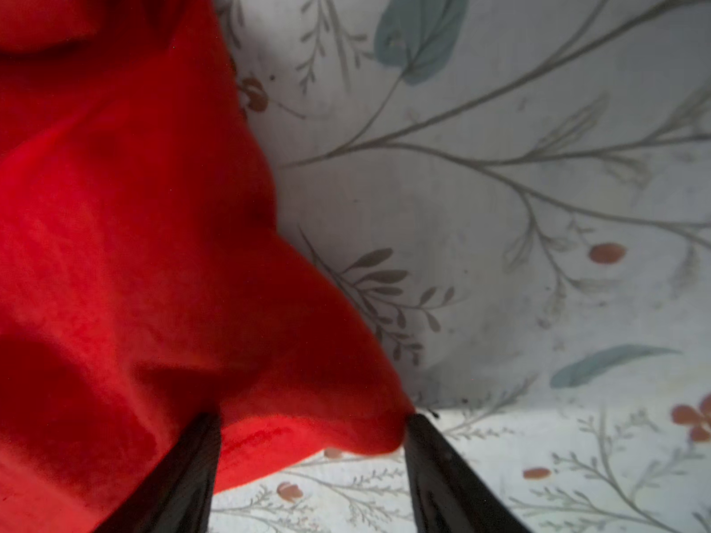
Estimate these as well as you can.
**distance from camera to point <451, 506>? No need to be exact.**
About 7cm from the camera.

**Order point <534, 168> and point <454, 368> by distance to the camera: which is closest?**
It looks like point <534, 168> is nearer.

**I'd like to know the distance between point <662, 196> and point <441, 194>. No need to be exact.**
My estimate is 5cm.

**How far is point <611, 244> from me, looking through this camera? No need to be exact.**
Roughly 9cm.

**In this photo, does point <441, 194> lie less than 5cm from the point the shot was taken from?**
no

